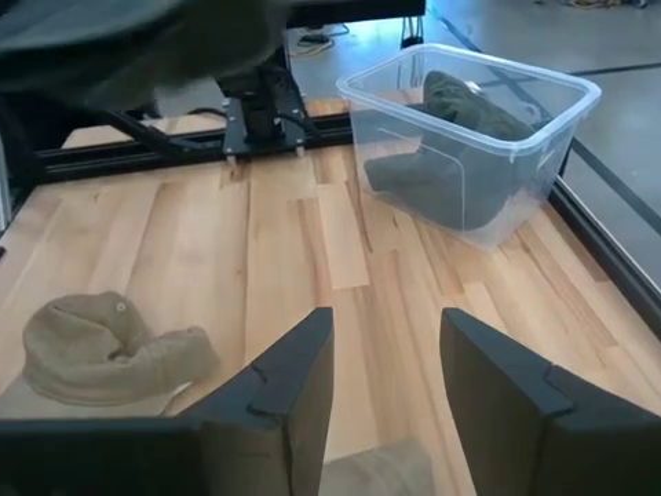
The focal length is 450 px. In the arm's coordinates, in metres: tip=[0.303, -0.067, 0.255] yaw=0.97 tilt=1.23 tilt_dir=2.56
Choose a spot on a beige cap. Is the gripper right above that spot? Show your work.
Beige cap: pixel (102, 371)
Where the gripper would land: below the image
Error right in the image ≈ -0.221 m
Error up in the image ≈ 0.139 m
Image right, in the arm's axes = (cos(yaw), sin(yaw)) = (cos(0.97), sin(0.97)) = (0.565, 0.825)
Image up, in the arm's axes = (-sin(yaw), cos(yaw)) = (-0.825, 0.565)
Move = error right · image right + error up · image up = -0.221 · (0.565, 0.825) + 0.139 · (-0.825, 0.565) = (-0.240, -0.104) m
Goal = tip + move = (0.303, -0.067) + (-0.240, -0.104) = (0.063, -0.171) m
Length of the move = √((-0.240)² + (-0.104)²) = 0.262 m
Lined up (within 0.02 m)? 0.262 ≥ 0.02, so no
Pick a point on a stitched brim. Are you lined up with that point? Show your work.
Stitched brim: pixel (19, 404)
Where the gripper would land: below the image
Error right in the image ≈ -0.289 m
Error up in the image ≈ 0.121 m
Image right, in the arm's axes = (cos(yaw), sin(yaw)) = (cos(0.97), sin(0.97)) = (0.565, 0.825)
Image up, in the arm's axes = (-sin(yaw), cos(yaw)) = (-0.825, 0.565)
Move = error right · image right + error up · image up = -0.289 · (0.565, 0.825) + 0.121 · (-0.825, 0.565) = (-0.263, -0.170) m
Goal = tip + move = (0.303, -0.067) + (-0.263, -0.170) = (0.040, -0.237) m
Length of the move = √((-0.263)² + (-0.170)²) = 0.313 m
Lined up (within 0.02 m)? 0.313 ≥ 0.02, so no
